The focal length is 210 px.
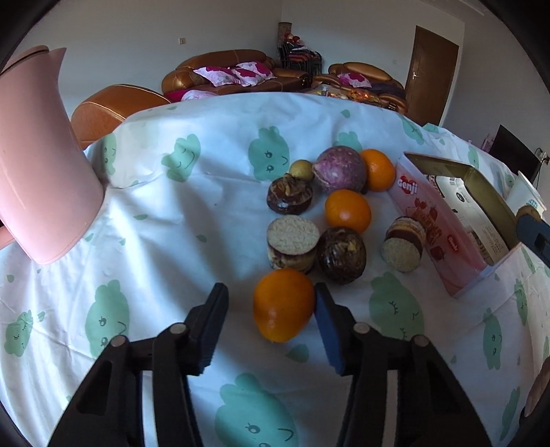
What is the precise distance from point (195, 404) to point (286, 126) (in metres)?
0.26

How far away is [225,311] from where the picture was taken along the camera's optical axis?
0.345 ft

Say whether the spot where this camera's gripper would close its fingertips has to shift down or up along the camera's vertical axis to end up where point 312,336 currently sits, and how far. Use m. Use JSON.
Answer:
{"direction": "down", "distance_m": 0.026}

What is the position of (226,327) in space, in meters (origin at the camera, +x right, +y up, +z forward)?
(-0.025, -0.053, 0.111)

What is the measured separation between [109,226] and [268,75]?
10.111 ft

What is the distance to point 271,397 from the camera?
0.08m

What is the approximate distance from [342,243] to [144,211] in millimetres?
160

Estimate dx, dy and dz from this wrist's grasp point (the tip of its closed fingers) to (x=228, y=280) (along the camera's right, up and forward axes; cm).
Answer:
(-2.6, 0.5, 0.3)

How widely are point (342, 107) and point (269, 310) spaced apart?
23.9 cm

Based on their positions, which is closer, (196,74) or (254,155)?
(254,155)

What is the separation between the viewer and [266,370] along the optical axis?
9.5 centimetres

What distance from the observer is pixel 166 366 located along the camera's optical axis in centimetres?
5.2

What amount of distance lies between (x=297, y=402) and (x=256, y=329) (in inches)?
1.95

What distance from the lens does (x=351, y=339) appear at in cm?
7.1

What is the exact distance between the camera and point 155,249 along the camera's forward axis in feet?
0.44

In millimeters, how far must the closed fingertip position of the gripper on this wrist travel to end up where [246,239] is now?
45

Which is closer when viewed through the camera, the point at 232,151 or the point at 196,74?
the point at 232,151

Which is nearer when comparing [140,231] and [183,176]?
[140,231]

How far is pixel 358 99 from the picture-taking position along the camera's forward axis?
1.55 meters

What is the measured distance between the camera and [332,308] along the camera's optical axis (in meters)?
0.09

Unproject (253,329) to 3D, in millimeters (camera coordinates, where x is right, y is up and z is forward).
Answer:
(-9, -55, 114)

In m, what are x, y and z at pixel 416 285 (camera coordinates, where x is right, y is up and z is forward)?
(0.117, -0.040, 0.133)

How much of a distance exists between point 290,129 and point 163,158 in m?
0.14

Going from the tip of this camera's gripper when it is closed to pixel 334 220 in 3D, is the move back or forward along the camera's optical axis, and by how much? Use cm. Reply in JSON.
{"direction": "forward", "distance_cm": 2.2}

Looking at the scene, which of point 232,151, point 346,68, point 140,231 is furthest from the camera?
point 346,68

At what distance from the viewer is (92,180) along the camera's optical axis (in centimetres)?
17.5

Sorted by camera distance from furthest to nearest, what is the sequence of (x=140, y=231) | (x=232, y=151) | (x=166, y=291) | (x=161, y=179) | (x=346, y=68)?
(x=346, y=68)
(x=232, y=151)
(x=161, y=179)
(x=140, y=231)
(x=166, y=291)
